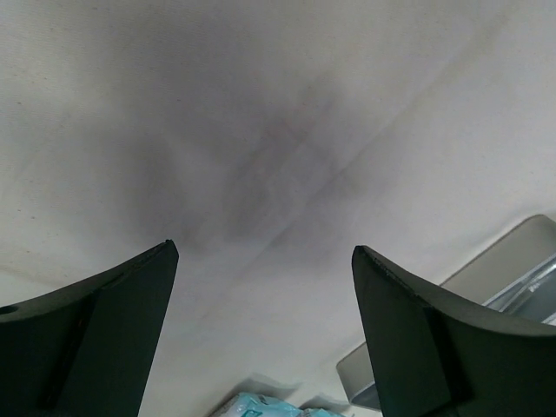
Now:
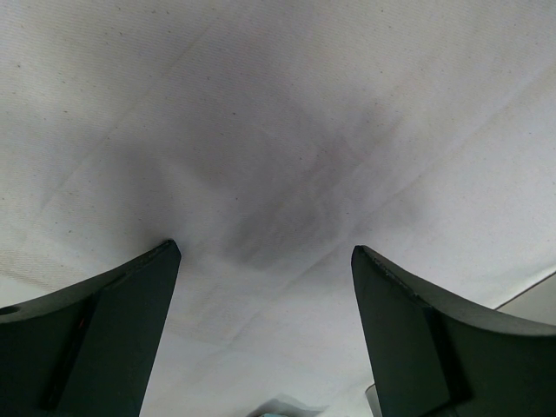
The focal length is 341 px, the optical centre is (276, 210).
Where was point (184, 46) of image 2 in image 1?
[126, 40]
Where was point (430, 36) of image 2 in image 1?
[350, 25]
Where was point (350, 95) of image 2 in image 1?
[284, 80]
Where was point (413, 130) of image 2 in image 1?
[347, 111]
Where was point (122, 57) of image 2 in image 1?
[69, 51]
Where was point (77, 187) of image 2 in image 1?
[37, 175]
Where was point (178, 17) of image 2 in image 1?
[118, 14]
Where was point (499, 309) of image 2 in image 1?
[451, 279]
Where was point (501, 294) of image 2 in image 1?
[451, 264]
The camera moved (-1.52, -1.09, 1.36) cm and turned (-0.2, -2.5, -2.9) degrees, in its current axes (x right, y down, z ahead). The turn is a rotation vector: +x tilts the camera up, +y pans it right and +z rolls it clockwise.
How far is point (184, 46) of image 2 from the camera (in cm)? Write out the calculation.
In image 1: (126, 40)
Lens distortion: small
With the camera's turn undone = (126, 40) rotated by (0.2, 2.5, 2.9) degrees = (152, 35)
Parallax in x = 152 - 184 = -32 px
Pixels from centre = 152 - 276 = -124 px
Depth = (focal length × move right - pixels from centre × move ahead) / parallax = (341 × (-1.52) - (-124) × 1.36) / (-32) = (-518.32 - (-168.64)) / (-32) = -349.68 / (-32) = 10.9 cm
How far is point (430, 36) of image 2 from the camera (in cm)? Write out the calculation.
In image 1: (350, 25)
Lens distortion: small
With the camera's turn undone = (350, 25) rotated by (0.2, 2.5, 2.9) degrees = (375, 26)
Parallax in x = 375 - 430 = -55 px
Pixels from centre = 375 - 276 = 99 px
Depth = (focal length × move right - pixels from centre × move ahead) / parallax = (341 × (-1.52) - 99 × 1.36) / (-55) = (-518.32 - 134.64) / (-55) = -652.96 / (-55) = 11.9 cm
